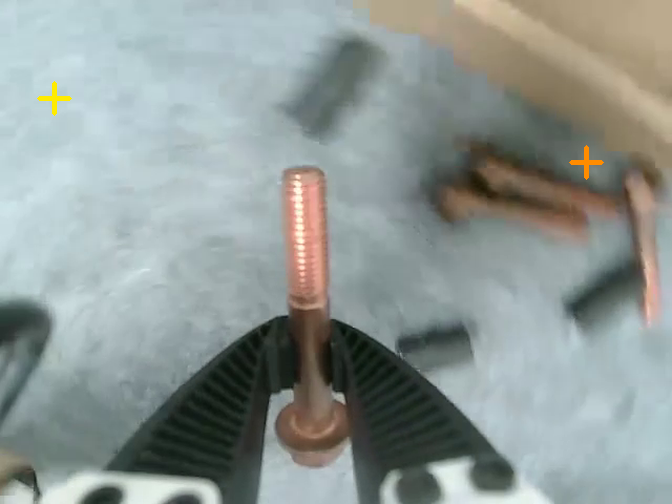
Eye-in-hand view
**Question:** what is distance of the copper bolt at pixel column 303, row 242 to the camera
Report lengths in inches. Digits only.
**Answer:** 4.0

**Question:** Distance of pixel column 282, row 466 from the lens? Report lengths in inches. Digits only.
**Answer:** 10.0

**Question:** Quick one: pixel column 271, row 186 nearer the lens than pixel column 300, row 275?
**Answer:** No

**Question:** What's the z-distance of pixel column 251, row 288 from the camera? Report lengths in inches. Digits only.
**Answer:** 8.5

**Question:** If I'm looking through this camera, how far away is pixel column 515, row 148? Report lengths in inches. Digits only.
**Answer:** 8.2

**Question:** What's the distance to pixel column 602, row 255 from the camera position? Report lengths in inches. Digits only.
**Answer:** 9.1

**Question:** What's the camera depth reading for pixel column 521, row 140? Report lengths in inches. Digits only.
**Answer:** 8.2

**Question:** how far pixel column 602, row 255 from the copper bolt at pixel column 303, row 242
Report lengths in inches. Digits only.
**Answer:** 7.4

